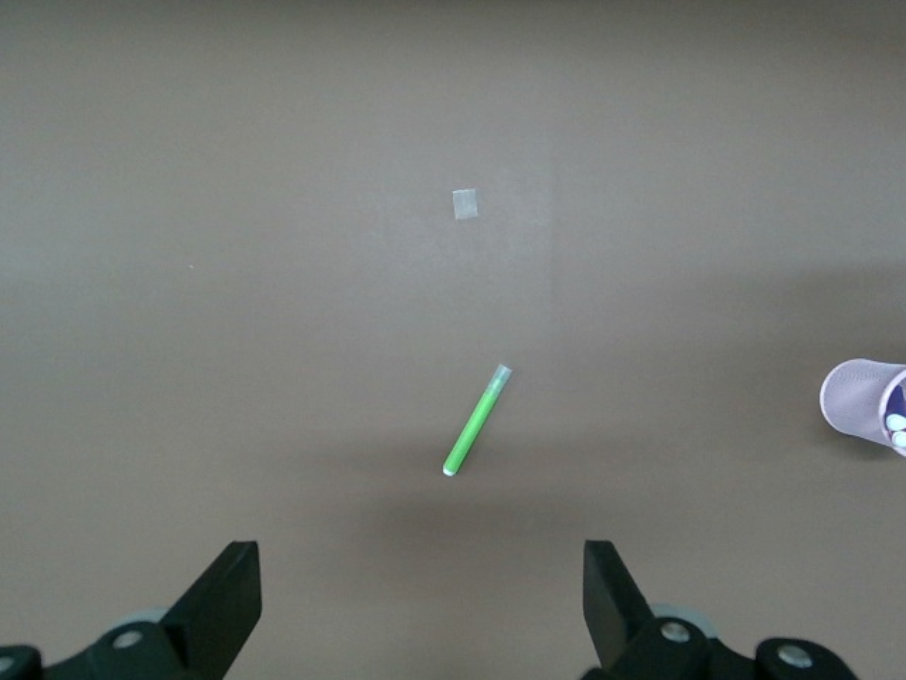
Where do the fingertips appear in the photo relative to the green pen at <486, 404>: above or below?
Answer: below
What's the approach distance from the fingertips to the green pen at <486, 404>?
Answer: approx. 41.2 cm
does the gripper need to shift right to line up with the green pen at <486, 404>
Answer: yes
